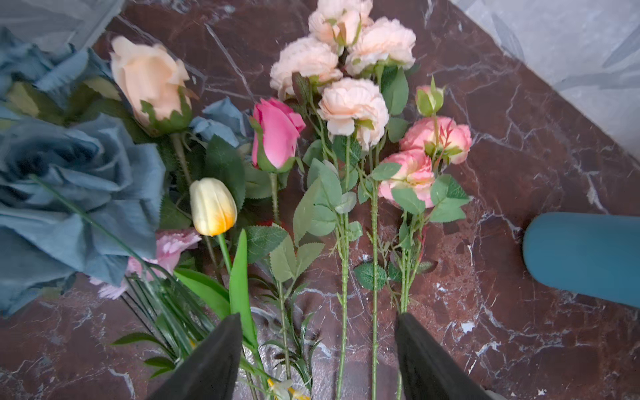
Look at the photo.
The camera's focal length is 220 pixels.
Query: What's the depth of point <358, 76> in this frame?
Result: Approximately 26.9 centimeters.
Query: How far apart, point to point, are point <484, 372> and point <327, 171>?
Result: approx 34.2 centimeters
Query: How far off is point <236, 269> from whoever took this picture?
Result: Roughly 18.9 centimeters from the viewpoint.
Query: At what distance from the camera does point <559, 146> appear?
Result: I'd say 35.1 centimeters.
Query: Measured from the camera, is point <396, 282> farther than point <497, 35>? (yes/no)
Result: No.
